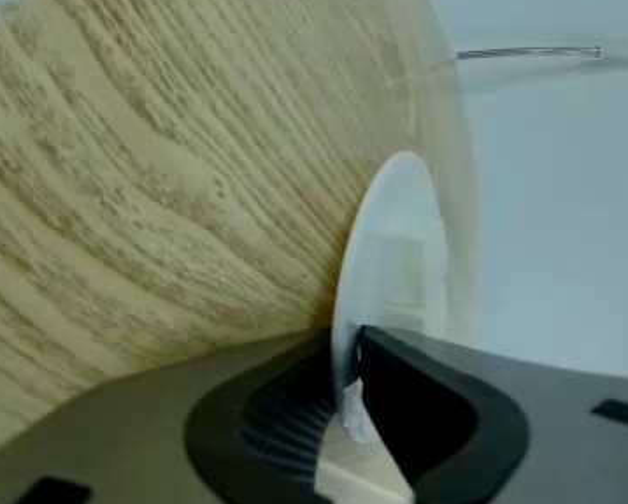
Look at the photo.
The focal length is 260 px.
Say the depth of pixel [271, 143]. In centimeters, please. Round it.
8 centimeters
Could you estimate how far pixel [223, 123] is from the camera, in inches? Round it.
3 inches
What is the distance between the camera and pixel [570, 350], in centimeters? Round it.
55 centimeters
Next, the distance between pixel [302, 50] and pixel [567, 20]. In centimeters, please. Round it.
75 centimeters
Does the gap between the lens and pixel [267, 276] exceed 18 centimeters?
No
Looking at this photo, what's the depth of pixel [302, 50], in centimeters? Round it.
8 centimeters
